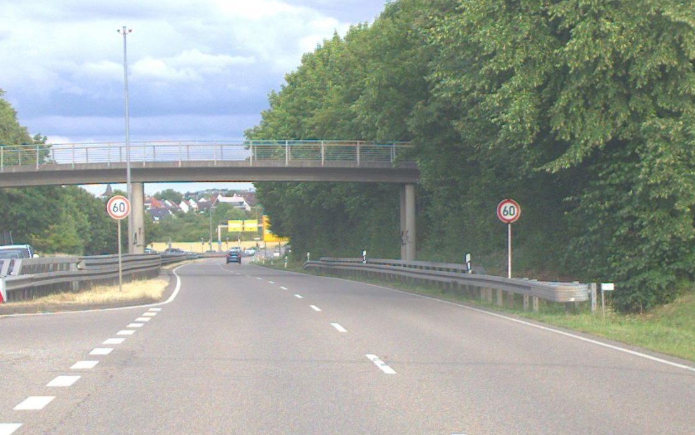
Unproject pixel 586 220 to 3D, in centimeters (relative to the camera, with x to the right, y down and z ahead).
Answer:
(656, 8, 5912)

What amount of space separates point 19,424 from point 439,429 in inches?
136

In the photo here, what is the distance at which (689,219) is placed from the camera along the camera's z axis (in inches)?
1858

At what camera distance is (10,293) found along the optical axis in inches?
1802

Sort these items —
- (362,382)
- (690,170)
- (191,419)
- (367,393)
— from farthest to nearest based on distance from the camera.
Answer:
(690,170)
(362,382)
(367,393)
(191,419)

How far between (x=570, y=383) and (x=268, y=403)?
426 cm

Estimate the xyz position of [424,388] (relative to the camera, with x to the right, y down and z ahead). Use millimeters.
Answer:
(794, 1759, 22238)

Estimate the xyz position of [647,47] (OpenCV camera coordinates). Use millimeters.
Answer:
(6406, -3608, 46187)

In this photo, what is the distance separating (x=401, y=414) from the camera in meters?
18.9

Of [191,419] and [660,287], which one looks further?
[660,287]

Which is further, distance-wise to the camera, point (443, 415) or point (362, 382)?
point (362, 382)

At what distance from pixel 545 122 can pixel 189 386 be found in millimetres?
25991

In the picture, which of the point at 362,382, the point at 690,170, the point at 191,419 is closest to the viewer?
the point at 191,419

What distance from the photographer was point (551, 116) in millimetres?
48128

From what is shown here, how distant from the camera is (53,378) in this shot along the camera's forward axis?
2343 cm

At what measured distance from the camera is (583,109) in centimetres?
4799

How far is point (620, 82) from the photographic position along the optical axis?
1856 inches

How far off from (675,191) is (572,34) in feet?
16.5

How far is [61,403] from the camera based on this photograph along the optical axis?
65.0 feet

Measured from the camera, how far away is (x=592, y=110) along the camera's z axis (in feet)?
157

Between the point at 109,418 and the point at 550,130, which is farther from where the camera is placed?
the point at 550,130

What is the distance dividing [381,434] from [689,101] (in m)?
30.9

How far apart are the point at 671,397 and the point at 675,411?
166cm
